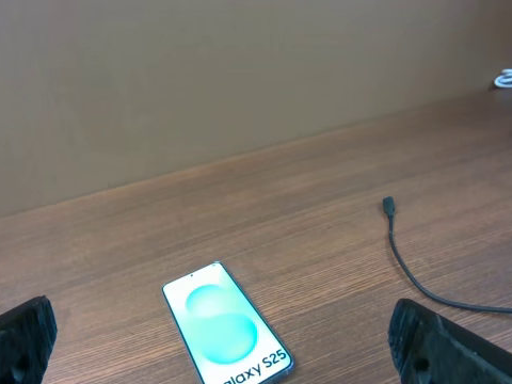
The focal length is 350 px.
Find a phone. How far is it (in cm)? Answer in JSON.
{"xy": [240, 355], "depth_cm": 27.3}
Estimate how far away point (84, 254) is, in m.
0.446
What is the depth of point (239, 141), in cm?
64.6
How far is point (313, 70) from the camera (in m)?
0.628
